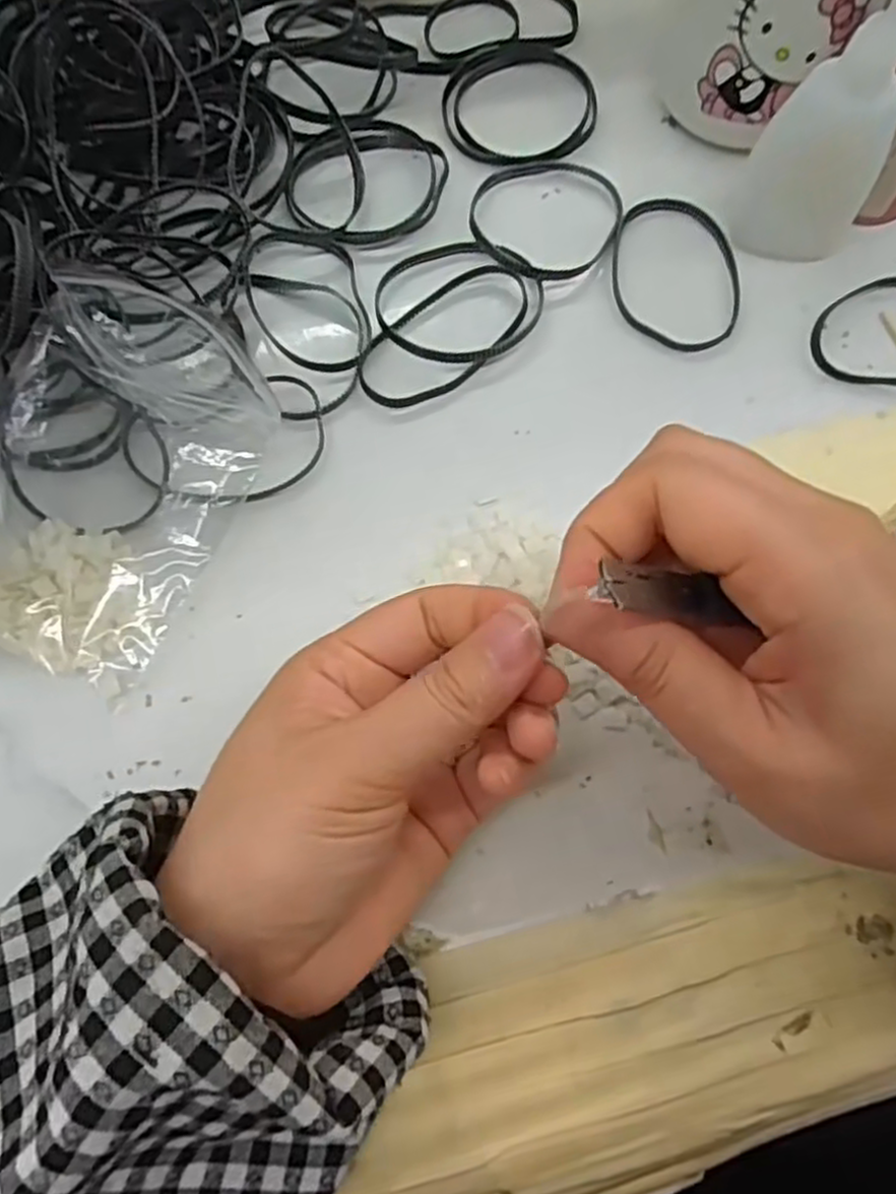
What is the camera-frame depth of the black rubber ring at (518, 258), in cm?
30.2
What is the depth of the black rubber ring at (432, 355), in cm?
28.6
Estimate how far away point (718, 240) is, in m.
0.292
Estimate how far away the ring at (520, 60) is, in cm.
32.0
